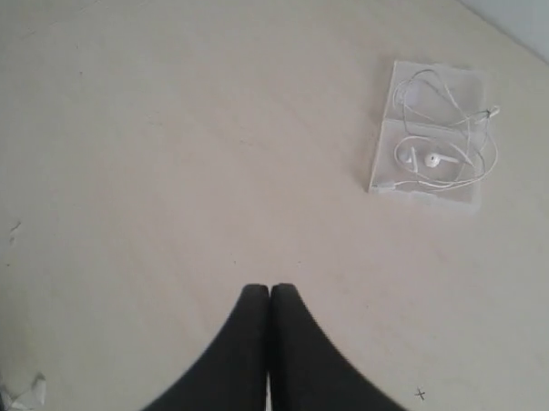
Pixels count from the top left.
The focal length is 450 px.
(1) depth check: the case at (384, 155) beyond the surface at (27, 97)? (Y/N)
Solution: N
(2) How far is the surface at (84, 382) from me, looking through this camera? Tell me briefly.
Solution: Somewhere near 43.5 cm.
(3) what depth is the small crumpled white scrap at (25, 395) at
Tell me briefly.
Solution: Approximately 43.3 cm.
